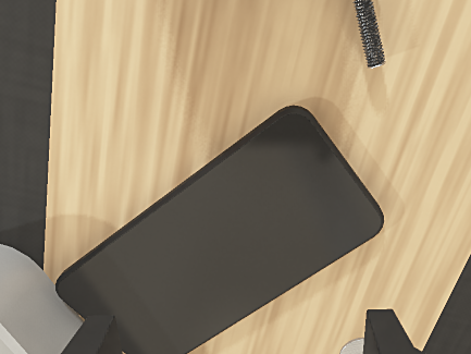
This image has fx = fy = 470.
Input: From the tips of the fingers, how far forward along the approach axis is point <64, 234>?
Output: 3.8 in
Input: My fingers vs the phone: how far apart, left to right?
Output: 0.5 in to the left
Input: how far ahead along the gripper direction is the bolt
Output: 3.3 in
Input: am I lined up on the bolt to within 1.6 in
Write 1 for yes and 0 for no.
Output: 0
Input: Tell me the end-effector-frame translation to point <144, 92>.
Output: 1.8 in to the left, 2.1 in up and 3.7 in forward
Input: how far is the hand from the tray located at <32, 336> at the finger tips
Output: 5.1 in
